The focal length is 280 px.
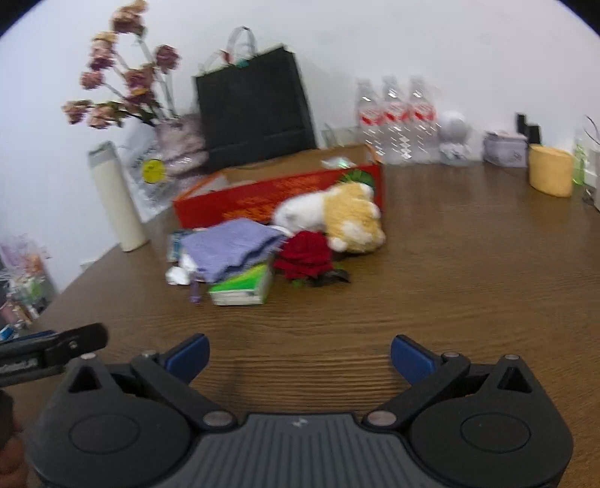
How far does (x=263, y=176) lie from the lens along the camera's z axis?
0.59m

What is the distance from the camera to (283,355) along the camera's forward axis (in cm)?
19.1

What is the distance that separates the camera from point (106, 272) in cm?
42.8

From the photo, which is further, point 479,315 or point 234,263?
point 234,263

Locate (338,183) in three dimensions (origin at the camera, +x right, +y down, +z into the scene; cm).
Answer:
(4.9, -12.0, 36.3)

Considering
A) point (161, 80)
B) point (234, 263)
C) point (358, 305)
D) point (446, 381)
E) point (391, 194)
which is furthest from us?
point (161, 80)

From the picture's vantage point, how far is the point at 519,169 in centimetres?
47.9

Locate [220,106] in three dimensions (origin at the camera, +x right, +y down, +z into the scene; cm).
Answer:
(-18.9, -38.5, 55.1)

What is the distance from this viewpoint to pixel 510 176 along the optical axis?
1.440 feet

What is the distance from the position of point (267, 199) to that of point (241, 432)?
36.6 cm

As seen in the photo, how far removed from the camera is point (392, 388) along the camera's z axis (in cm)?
14.9

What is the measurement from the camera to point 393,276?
24.4 centimetres

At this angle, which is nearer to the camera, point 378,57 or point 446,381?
point 446,381

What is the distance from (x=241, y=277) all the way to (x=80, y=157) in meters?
1.08

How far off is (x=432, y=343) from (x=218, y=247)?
0.22 meters

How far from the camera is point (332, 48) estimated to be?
0.52 meters

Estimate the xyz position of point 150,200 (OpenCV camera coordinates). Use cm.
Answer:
(-46.2, -21.6, 74.5)

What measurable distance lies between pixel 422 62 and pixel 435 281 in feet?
2.00

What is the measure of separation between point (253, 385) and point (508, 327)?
7.30 inches

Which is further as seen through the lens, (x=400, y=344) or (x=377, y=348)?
(x=377, y=348)

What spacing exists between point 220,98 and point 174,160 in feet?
0.64

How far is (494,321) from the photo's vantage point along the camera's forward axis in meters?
0.17

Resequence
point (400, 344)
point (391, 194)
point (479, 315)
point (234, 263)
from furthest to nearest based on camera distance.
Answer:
point (391, 194)
point (234, 263)
point (479, 315)
point (400, 344)
